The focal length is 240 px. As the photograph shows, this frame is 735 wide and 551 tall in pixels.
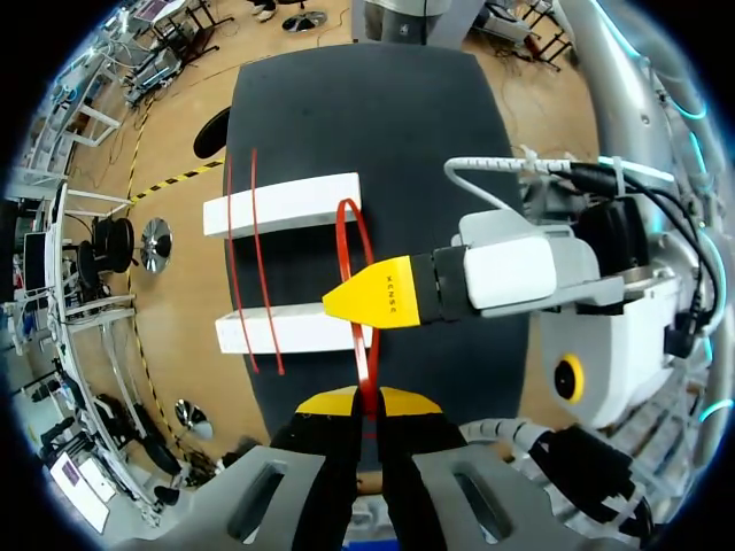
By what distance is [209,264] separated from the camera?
1193 millimetres

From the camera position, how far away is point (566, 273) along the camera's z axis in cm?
7.1

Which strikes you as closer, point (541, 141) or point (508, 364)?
point (508, 364)

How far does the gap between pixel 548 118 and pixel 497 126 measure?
1.647 metres

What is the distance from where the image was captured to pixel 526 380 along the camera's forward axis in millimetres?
1393

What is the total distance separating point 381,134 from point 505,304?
0.504 metres

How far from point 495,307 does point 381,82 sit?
617 mm

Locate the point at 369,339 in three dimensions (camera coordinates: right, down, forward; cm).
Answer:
(-0.6, 8.8, 38.0)

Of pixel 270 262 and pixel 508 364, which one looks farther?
pixel 508 364

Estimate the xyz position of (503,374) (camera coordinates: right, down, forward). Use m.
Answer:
(0.333, 0.232, 0.528)

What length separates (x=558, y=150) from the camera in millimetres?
1262

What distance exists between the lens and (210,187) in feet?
3.775

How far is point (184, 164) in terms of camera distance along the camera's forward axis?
3.639 feet

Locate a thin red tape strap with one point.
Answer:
(342, 241)

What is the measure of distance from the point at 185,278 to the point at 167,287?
20.4 centimetres

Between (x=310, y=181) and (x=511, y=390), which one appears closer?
(x=310, y=181)

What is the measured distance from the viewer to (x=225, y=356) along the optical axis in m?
1.251

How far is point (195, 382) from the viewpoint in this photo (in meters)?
1.259
